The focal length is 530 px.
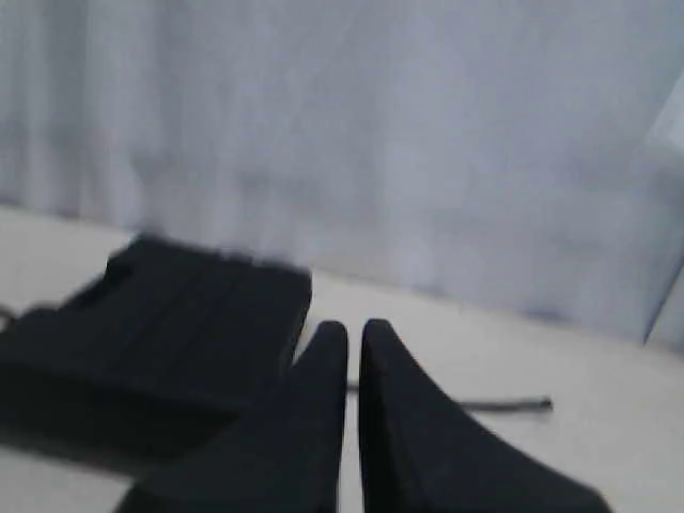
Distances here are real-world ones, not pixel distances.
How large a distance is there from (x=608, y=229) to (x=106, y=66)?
25.90 inches

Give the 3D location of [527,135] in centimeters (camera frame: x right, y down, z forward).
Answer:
(22.0, -11.9, 62.6)

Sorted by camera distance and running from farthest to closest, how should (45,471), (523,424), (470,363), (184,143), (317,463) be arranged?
(184,143) > (470,363) > (523,424) > (45,471) > (317,463)

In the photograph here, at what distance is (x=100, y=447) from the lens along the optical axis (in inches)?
14.75

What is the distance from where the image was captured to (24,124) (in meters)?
0.72

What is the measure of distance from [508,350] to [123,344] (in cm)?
44.0

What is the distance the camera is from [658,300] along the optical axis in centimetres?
68.5

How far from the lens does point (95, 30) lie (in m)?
0.65

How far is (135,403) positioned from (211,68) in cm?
43.1

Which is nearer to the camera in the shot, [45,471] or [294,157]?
[45,471]

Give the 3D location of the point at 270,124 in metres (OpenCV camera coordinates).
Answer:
(-0.088, -0.140, 0.666)

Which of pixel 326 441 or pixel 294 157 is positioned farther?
pixel 294 157

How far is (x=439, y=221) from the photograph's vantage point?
68.5cm

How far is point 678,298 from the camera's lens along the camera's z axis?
0.68m

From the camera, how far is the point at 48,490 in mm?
356

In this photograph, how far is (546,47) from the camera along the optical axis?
586mm

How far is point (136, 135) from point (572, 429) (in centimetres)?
61.6

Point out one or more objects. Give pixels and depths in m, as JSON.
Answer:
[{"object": "flat matte black plastic case", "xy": [161, 322], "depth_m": 0.440}]
